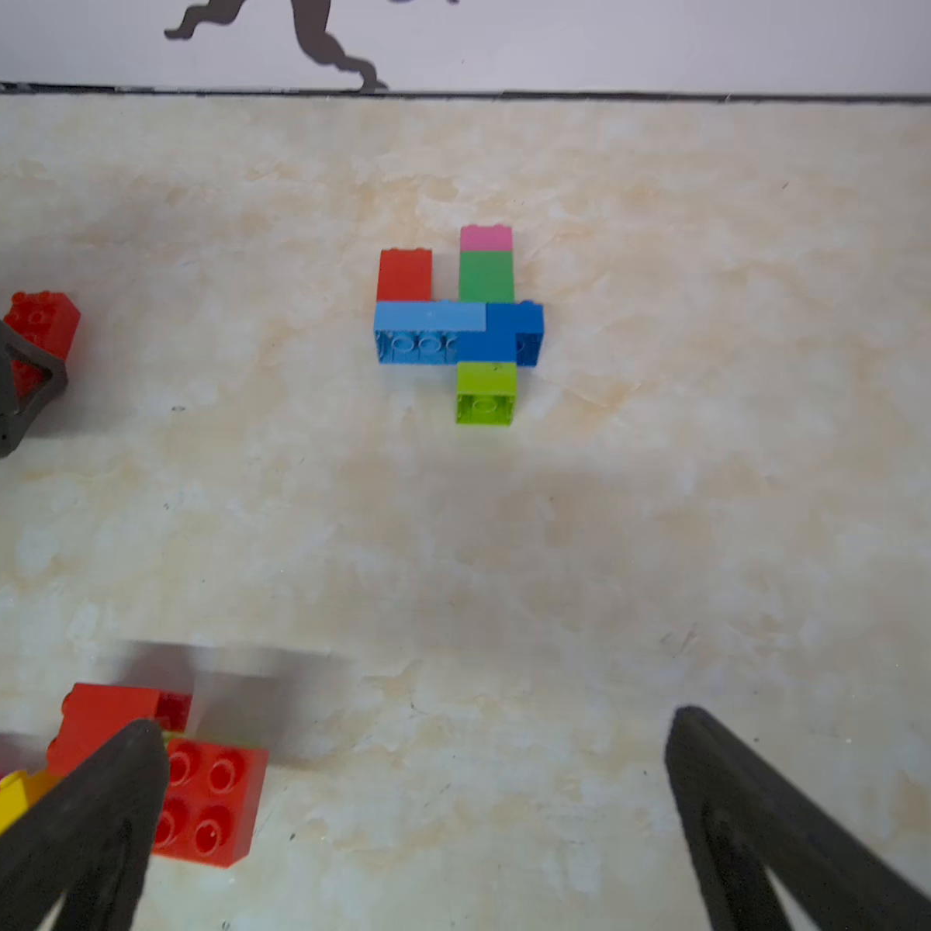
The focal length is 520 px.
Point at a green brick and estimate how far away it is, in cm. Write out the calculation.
Location: (485, 379)
Edge pixels: (486, 423), (487, 362)
Size in pixels = sqrt((487 - 486)^2 + (423 - 362)^2) = 61 px
Real size: about 3.4 cm
Depth = focal length * real size / size in pixels = 520 * 3.4 / 61 = 29.0 cm
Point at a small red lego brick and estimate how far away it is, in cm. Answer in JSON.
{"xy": [216, 777], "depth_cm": 18.1}
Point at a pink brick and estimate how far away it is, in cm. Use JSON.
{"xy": [479, 237], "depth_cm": 32.3}
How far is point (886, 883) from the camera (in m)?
0.059
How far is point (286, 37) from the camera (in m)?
0.451
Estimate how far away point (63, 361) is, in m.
0.337
